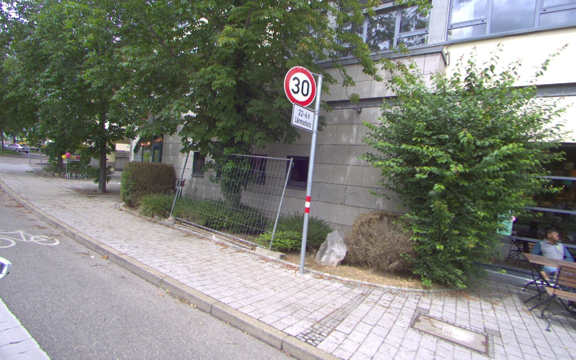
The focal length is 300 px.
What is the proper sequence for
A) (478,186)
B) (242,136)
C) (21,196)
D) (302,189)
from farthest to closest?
1. (21,196)
2. (302,189)
3. (242,136)
4. (478,186)

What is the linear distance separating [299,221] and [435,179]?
338cm

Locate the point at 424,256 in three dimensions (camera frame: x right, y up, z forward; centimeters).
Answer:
(230, -112, 505)

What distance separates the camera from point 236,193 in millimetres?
7528

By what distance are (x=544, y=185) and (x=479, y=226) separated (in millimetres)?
1169

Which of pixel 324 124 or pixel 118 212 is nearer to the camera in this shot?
pixel 324 124

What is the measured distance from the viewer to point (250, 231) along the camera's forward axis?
7.83 meters

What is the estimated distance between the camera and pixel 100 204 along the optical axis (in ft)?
31.2

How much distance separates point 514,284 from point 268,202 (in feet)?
20.5

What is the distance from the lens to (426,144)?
471 cm

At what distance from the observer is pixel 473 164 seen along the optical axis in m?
4.45

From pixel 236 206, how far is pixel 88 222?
3454 mm

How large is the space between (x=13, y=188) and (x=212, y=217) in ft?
28.7

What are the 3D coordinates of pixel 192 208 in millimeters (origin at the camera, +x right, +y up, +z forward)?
(-2499, -509, 7636)

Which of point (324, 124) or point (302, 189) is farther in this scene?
point (302, 189)

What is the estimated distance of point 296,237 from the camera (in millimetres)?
6118

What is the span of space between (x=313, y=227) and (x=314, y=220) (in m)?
0.77

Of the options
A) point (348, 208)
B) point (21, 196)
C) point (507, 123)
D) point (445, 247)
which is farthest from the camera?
point (21, 196)

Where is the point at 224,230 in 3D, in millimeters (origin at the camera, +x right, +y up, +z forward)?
(-1616, -1025, 7393)

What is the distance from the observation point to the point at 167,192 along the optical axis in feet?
33.8

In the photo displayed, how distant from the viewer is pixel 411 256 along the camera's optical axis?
5.04m

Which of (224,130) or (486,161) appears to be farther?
(224,130)

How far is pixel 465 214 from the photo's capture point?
4.70 meters
